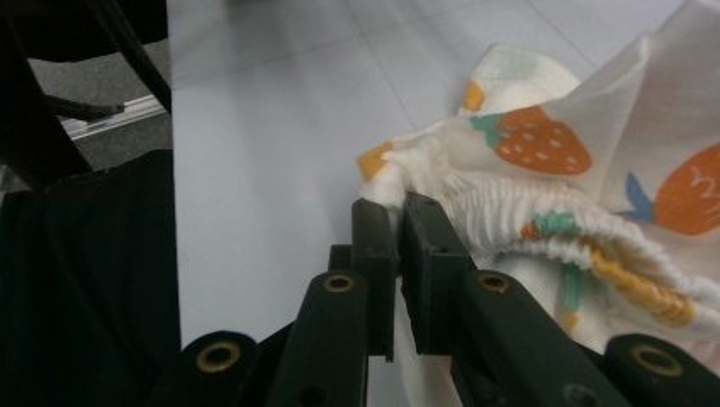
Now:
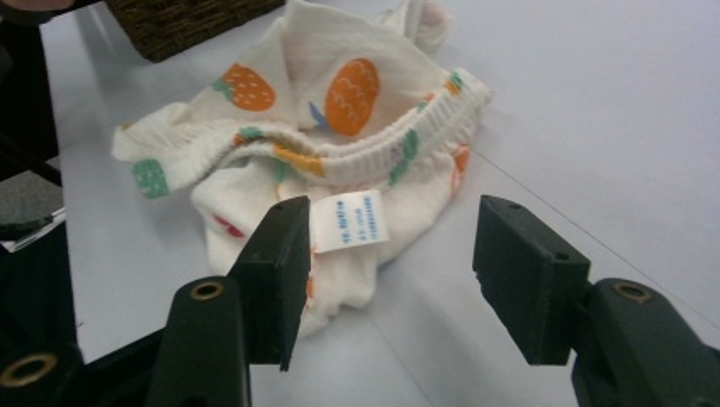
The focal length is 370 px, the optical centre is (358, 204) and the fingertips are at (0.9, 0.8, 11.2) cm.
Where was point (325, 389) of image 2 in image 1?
out of view
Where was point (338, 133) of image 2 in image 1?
[667, 228]
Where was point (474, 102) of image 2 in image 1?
out of view
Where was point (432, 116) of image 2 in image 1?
out of view
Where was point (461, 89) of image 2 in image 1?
out of view
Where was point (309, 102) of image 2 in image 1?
[630, 174]
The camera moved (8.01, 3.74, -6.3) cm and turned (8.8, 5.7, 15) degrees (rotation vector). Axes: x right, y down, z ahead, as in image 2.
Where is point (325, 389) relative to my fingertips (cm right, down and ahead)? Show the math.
Match in image 1: out of view, so can't triangulate
Depth by eye ≈ 13.2 cm
Right of the camera = (x - centre x) · depth / focal length = (325 - 358) · 13.2 / 370 = -1.2 cm
Down from the camera = (y - centre y) · depth / focal length = (389 - 204) · 13.2 / 370 = 6.6 cm
Offset = (right, down, depth) - fingertips = (-1.2, 6.6, 13.2) - (0.9, 0.8, 11.2) = (-2.1, 5.8, 2.0) cm
Is that point where the fingertips would close? no
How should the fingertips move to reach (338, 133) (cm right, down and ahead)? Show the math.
Match in image 1: (667, 228)
Lens distortion: small
Without the rotation = (667, 228) rotated by (-8.8, -5.7, -15) degrees = (614, 210)
Shift in x = 614 - 338 = 276 px
Pixels from centre = 614 - 358 = 256 px
Depth = (focal length · move right - pixels from centre · move ahead) / shift = (370 · 8.01 - 256 · (-6.3)) / 276 = (2963.7 - (-1612.8)) / 276 = 4576.5 / 276 = 16.6 cm
Right of the camera = (x - centre x) · depth / focal length = (338 - 358) · 16.6 / 370 = -0.9 cm
Down from the camera = (y - centre y) · depth / focal length = (133 - 204) · 16.6 / 370 = -3.2 cm
Offset = (right, down, depth) - fingertips = (-0.9, -3.2, 16.6) - (0.9, 0.8, 11.2) = (-1.8, -4.0, 5.4) cm
Is that point where the fingertips would close? no
